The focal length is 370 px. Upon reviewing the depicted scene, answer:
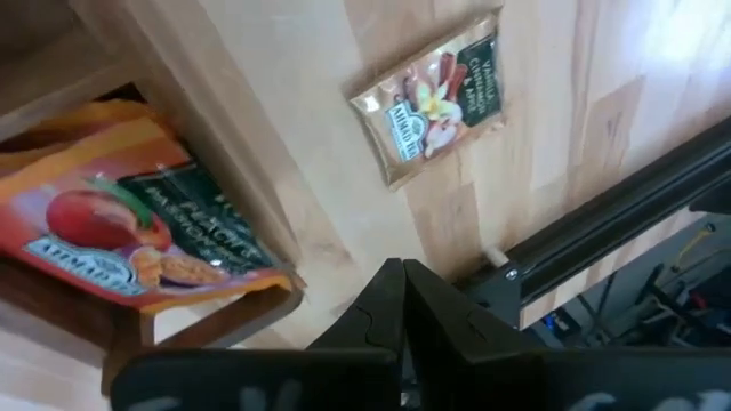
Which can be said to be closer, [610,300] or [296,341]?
[296,341]

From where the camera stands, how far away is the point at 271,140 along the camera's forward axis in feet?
0.50

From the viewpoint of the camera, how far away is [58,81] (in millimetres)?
75

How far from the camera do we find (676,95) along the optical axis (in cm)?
26.2

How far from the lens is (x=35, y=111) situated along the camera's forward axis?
74mm

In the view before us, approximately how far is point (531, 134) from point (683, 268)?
359.8cm

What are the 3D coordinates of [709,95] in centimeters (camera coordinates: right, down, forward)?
(26.3, -8.5, 28.2)

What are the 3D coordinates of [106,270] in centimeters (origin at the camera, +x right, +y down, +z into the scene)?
(-7.1, 1.8, 10.1)

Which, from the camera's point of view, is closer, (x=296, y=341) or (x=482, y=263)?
(x=296, y=341)

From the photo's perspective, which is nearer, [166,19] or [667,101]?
[166,19]

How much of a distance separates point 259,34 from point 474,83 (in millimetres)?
99

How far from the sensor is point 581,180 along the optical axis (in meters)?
0.28

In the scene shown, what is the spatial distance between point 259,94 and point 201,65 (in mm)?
22

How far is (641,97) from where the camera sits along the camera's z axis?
245mm

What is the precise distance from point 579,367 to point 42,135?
4.00 inches

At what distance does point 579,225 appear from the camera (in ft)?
0.98

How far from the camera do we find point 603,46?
20.0 cm
